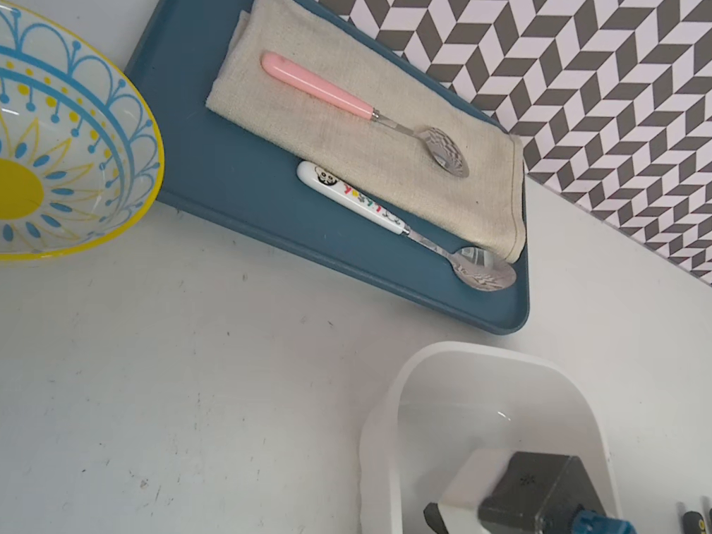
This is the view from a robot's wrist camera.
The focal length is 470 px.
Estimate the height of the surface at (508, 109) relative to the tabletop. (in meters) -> 0.048
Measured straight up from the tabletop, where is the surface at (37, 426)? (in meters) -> 0.000
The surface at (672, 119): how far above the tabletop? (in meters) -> 0.127
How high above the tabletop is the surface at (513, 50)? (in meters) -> 0.092
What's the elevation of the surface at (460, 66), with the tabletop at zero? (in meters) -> 0.056
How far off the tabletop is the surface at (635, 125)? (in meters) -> 0.103
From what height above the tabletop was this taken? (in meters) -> 0.276
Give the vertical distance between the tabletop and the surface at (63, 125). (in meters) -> 0.024
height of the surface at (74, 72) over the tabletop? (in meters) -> 0.046
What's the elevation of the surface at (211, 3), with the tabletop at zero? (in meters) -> 0.017
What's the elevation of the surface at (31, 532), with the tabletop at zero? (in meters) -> 0.000
